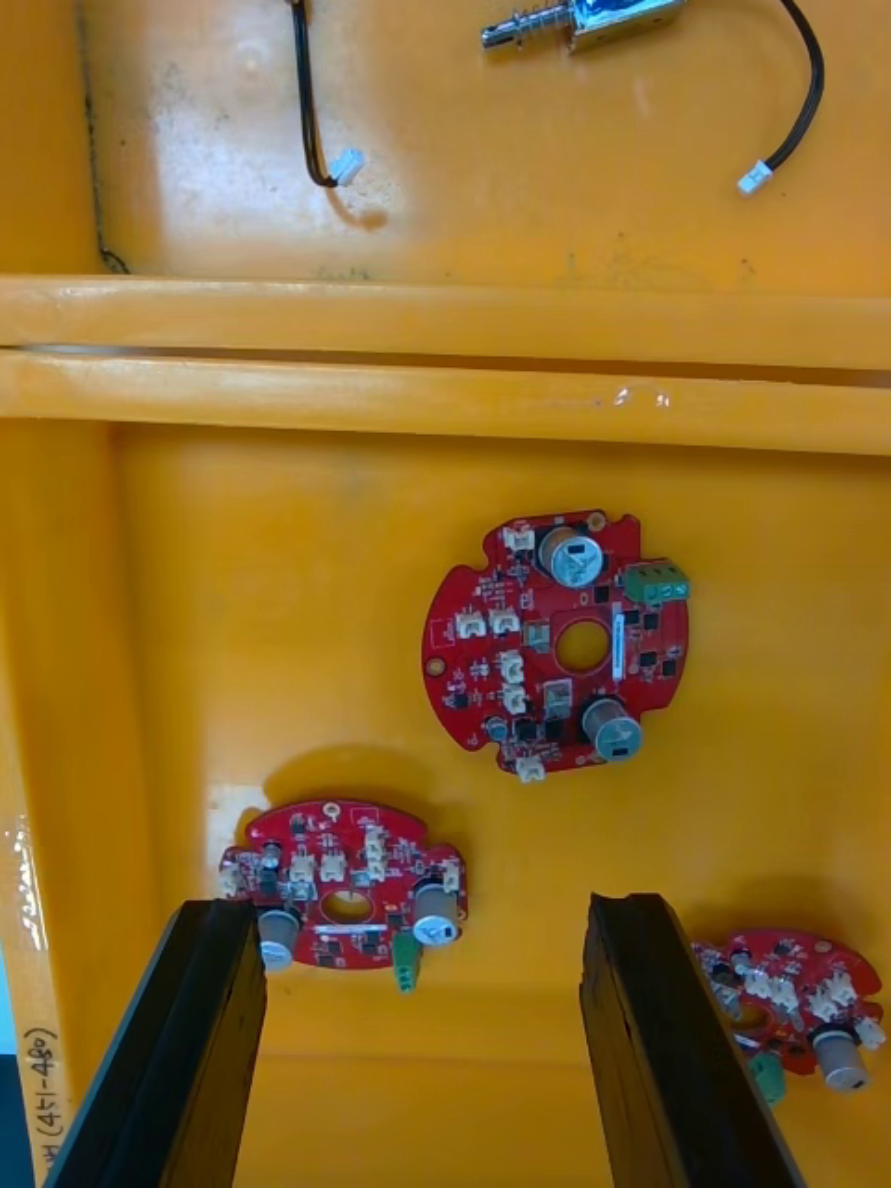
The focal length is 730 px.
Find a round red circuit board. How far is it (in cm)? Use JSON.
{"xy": [472, 637], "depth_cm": 23.7}
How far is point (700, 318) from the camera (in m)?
0.16
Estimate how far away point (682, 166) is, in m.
0.21
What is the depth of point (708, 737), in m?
0.26
